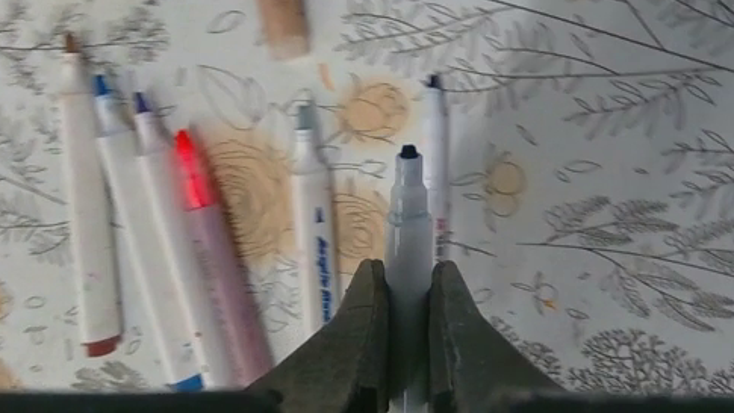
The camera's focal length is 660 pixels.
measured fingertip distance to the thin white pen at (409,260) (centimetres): 2.5
